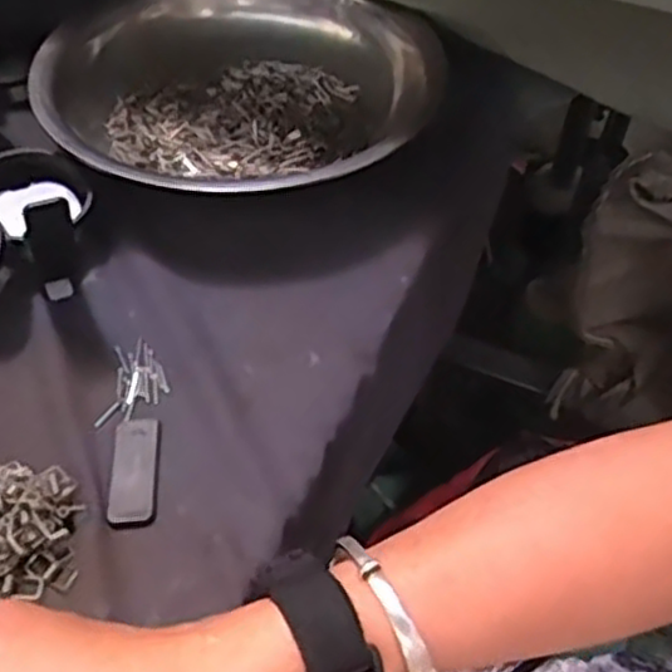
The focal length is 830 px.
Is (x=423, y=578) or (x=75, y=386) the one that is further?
(x=75, y=386)

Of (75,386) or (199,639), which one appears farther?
(75,386)

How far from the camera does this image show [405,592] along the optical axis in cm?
29.4

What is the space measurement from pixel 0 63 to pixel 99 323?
272 millimetres

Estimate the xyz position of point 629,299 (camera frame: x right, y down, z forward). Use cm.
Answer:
(26.9, -3.3, 75.6)

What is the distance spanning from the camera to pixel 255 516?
15.42 inches

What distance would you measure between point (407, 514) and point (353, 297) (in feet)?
1.013

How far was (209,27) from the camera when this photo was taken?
1.891 ft

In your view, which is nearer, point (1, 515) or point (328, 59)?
point (1, 515)

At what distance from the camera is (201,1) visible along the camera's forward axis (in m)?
0.574

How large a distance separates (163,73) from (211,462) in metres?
0.311

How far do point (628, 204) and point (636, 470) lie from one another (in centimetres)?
41.3

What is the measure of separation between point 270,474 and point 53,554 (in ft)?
0.339

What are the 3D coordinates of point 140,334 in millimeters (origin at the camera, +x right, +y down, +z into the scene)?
(-108, -1, 464)

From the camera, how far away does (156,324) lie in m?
0.468

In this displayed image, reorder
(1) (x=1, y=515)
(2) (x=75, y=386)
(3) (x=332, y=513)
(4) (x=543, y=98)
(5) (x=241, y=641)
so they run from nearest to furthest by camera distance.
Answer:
1. (5) (x=241, y=641)
2. (1) (x=1, y=515)
3. (2) (x=75, y=386)
4. (3) (x=332, y=513)
5. (4) (x=543, y=98)

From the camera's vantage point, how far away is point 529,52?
574 millimetres

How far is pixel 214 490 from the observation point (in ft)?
1.314

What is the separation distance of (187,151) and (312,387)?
20.5 centimetres

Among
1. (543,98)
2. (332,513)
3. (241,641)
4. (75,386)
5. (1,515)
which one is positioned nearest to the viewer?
(241,641)

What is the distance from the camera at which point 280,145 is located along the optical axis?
556 mm

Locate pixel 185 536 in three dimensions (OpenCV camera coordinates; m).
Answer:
(-0.069, 0.092, 0.389)

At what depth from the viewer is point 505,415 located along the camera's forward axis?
84.6cm
